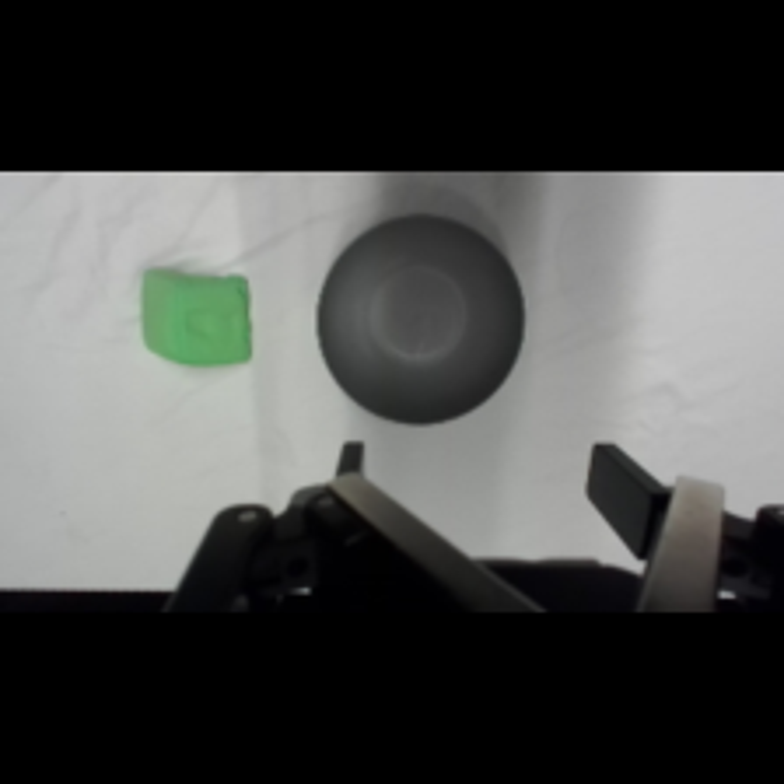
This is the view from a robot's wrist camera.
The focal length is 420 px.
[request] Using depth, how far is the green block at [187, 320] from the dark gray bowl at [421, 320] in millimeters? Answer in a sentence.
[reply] A string stretched from the green block at [187, 320] to the dark gray bowl at [421, 320] would measure 215mm.
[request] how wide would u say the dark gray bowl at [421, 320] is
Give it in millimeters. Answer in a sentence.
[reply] To fit around the dark gray bowl at [421, 320], the fingers should spread 176mm.
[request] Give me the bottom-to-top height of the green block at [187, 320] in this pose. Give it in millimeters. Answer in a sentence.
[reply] As it sits, the green block at [187, 320] is 46mm tall.
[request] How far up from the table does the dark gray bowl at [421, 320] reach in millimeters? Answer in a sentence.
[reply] The dark gray bowl at [421, 320] stands 49mm high.
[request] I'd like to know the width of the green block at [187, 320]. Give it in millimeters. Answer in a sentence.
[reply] A gripper closing on the green block at [187, 320] needs an opening of about 90mm.
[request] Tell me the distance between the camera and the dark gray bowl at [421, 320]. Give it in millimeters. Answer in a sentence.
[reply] Measured from the camera, the dark gray bowl at [421, 320] is 415mm away.
